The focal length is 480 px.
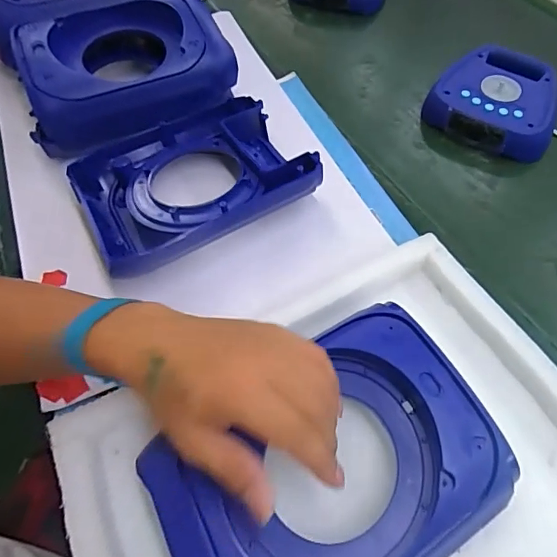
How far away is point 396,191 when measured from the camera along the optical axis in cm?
54.6

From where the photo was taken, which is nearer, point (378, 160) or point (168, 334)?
point (168, 334)

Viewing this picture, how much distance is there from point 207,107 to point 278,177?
5.88 inches

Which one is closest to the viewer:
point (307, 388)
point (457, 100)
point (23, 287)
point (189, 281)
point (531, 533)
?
point (307, 388)

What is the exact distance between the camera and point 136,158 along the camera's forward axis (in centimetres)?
55.6

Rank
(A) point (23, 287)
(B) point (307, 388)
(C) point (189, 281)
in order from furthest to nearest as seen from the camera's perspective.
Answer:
1. (C) point (189, 281)
2. (A) point (23, 287)
3. (B) point (307, 388)

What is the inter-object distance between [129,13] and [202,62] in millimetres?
131

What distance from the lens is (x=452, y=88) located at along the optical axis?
572mm

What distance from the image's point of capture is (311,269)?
1.545 feet

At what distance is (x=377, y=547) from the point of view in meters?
0.331

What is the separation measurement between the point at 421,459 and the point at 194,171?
0.388 m

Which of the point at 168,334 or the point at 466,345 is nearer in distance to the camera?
the point at 168,334

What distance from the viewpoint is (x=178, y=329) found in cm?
33.2

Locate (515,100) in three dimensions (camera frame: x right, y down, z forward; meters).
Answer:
(0.304, -0.227, 0.558)

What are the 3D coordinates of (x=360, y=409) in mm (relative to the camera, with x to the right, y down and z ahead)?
(64, 98, 383)

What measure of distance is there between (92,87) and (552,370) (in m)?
0.524

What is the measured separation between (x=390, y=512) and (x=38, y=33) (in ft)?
1.942

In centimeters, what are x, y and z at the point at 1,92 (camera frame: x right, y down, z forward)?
(-37.0, -25.4, 65.9)

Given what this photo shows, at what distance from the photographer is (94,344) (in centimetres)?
35.1

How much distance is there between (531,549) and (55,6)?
737 millimetres

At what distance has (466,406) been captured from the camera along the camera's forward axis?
33.9 centimetres

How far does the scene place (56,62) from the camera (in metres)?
0.528

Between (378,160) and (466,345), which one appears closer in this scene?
(466,345)
